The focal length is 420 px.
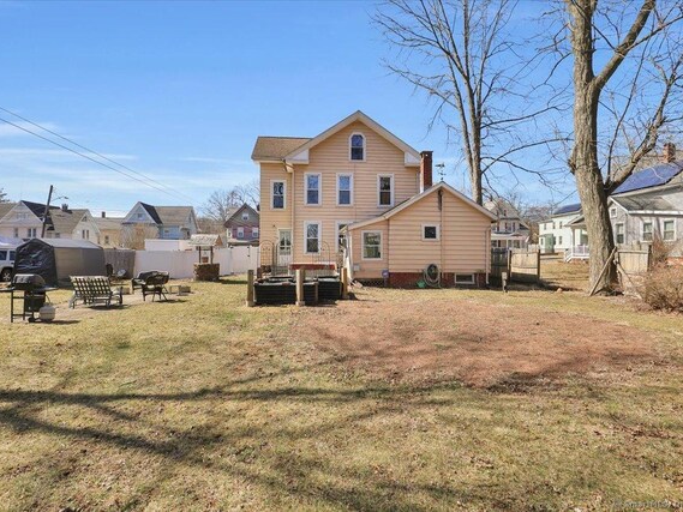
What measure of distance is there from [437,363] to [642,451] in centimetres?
282

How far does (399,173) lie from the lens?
22688 mm

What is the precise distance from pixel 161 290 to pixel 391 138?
13.9m

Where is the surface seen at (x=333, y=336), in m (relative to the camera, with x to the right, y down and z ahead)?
(-0.16, 1.55, 8.16)

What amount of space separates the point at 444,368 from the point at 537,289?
13422 mm

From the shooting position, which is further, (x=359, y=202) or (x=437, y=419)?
(x=359, y=202)

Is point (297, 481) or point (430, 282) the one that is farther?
point (430, 282)

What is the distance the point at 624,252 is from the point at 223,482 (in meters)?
15.9

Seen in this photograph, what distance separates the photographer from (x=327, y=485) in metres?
3.32

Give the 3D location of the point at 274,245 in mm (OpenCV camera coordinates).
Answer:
(-3739, -606, 23385)

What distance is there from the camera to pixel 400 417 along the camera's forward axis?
14.6 ft

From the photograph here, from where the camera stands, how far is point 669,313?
10686 mm

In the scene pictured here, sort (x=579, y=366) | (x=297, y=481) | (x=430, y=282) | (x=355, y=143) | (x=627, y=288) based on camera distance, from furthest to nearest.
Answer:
(x=355, y=143) → (x=430, y=282) → (x=627, y=288) → (x=579, y=366) → (x=297, y=481)

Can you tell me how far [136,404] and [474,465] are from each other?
3830 mm

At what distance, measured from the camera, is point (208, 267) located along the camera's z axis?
75.9 feet

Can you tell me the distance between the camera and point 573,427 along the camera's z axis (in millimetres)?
4153

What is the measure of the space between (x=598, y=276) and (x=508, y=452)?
520 inches

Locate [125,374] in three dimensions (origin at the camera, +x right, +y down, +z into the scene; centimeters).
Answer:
(-312, 171, 605)

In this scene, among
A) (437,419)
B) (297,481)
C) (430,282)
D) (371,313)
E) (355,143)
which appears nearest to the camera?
(297,481)

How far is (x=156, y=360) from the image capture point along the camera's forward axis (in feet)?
22.0

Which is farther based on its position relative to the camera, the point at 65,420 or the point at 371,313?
the point at 371,313

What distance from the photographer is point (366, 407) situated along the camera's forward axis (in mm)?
4738

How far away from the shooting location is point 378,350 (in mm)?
7085
